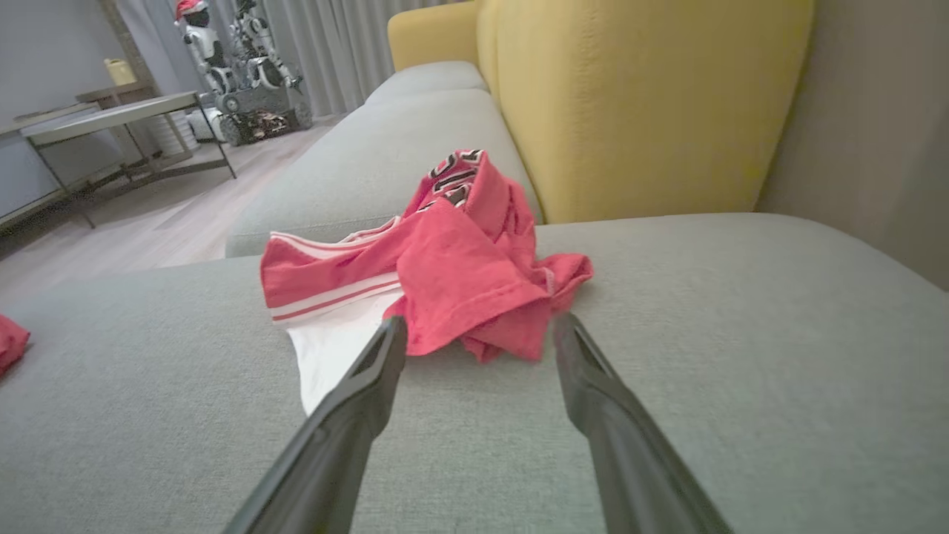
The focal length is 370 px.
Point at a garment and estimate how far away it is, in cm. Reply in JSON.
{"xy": [442, 269], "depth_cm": 24.3}
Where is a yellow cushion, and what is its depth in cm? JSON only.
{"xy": [647, 82], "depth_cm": 43.2}
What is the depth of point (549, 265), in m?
0.287
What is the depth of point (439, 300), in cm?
24.1
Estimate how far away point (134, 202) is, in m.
1.992
